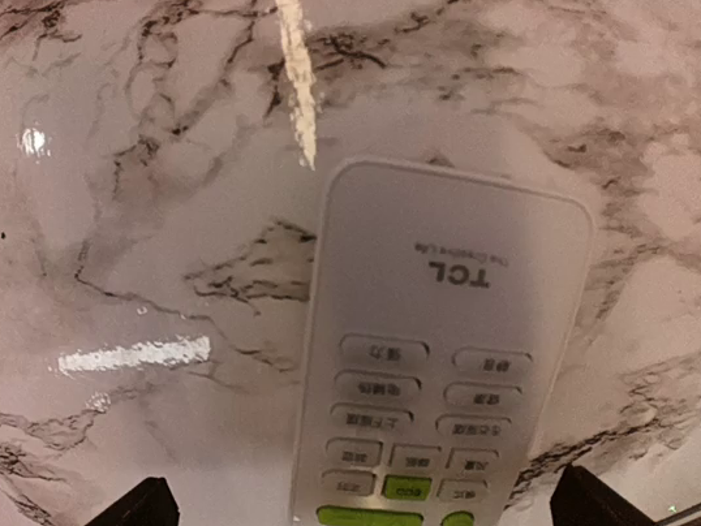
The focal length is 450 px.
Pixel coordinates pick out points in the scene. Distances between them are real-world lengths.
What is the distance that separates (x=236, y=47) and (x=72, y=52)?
43mm

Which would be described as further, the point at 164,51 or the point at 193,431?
the point at 193,431

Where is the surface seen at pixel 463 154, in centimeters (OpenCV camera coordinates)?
(2.4, -2.3, 9.2)

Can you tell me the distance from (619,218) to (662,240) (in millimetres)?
16

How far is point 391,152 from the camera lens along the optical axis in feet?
0.304

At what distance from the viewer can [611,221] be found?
0.095m

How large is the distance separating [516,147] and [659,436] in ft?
0.338

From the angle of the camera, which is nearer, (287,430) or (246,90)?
(246,90)

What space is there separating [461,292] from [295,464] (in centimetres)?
6.4

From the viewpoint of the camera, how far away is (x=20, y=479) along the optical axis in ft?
0.395

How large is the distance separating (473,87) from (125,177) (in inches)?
3.16

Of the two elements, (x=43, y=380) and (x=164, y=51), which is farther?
(x=43, y=380)

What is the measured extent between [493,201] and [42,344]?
0.408ft

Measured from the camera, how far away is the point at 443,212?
96 millimetres

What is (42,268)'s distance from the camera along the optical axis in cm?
10.0

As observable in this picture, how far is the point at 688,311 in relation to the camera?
0.331ft

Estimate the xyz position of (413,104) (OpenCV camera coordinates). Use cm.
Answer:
(1.3, -3.3, 9.0)

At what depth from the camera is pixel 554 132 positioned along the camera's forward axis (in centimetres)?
9.1

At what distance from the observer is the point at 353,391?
10.6 cm

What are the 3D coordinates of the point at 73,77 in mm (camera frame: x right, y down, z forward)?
(-66, -45, 88)

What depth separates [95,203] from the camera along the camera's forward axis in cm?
9.6
